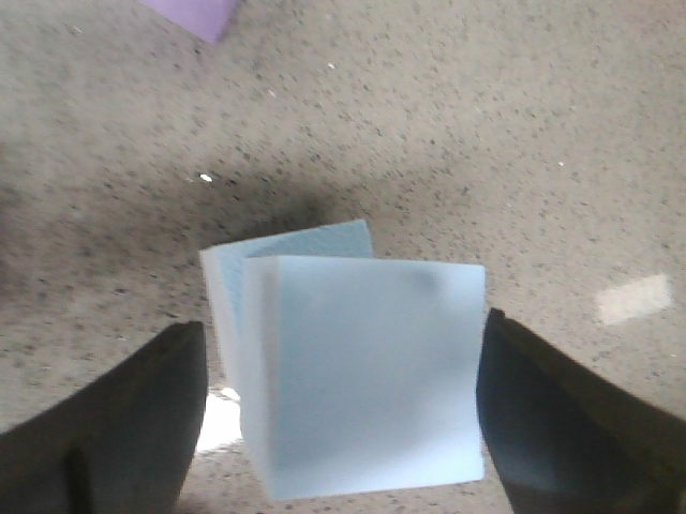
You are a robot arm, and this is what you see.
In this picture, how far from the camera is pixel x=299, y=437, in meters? 0.130 m
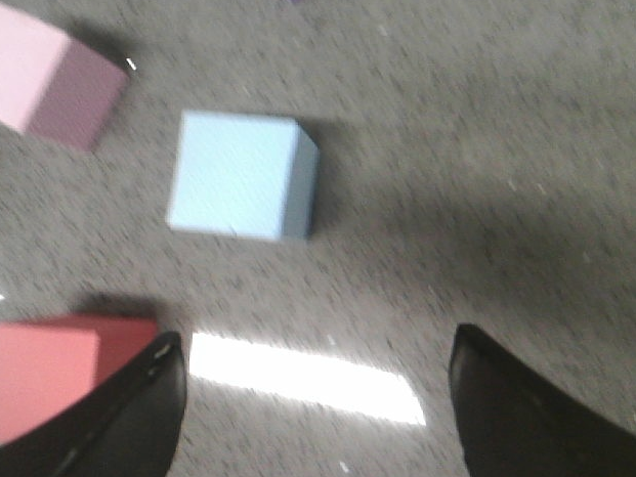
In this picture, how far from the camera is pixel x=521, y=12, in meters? 0.289 m
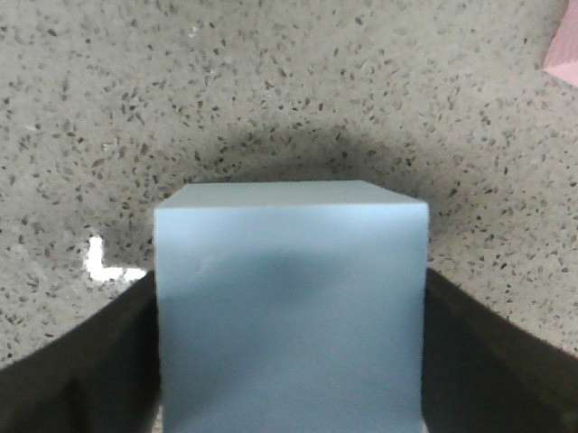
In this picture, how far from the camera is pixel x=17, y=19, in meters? 0.141 m
